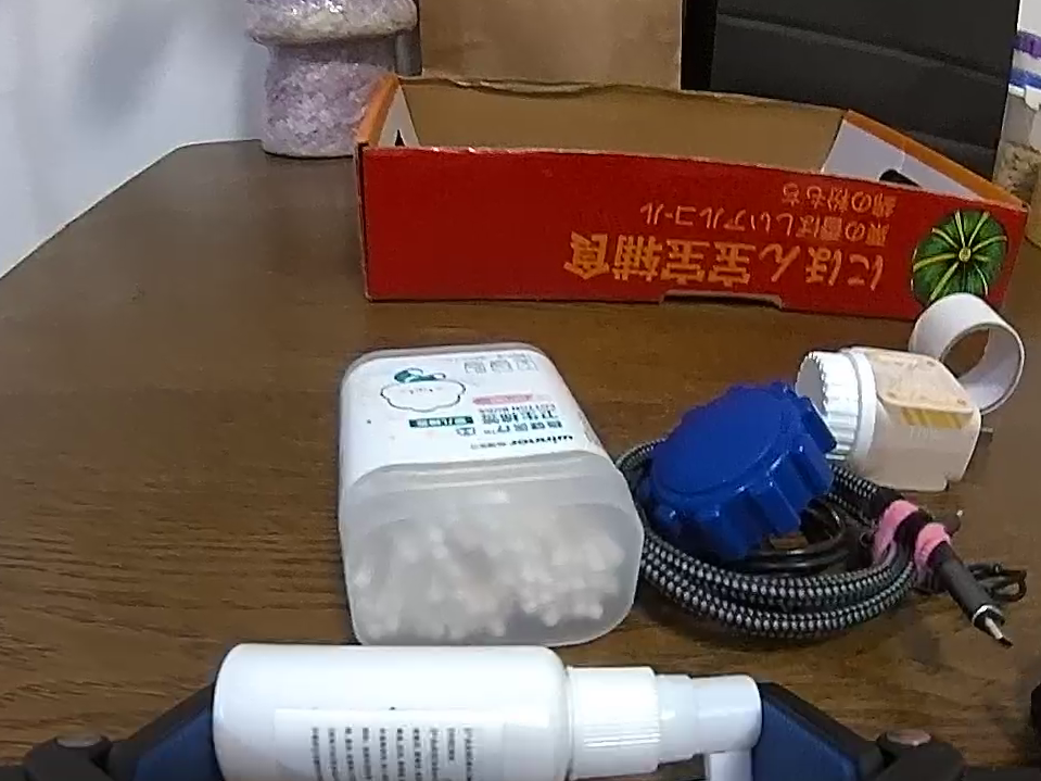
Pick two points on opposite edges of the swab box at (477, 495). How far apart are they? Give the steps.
Real size ≈ 6.4 cm
Edges: (338, 495), (631, 495)
Size in pixels = 631 - 338 = 293 px
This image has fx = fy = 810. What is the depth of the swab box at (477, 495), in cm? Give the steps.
Depth = focal length * real size / size in pixels = 810 * 6.4 / 293 = 17.7 cm
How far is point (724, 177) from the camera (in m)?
0.316
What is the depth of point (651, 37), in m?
0.545
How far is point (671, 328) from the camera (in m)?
0.338
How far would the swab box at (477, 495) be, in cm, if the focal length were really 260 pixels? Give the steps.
Depth = focal length * real size / size in pixels = 260 * 6.4 / 293 = 5.7 cm
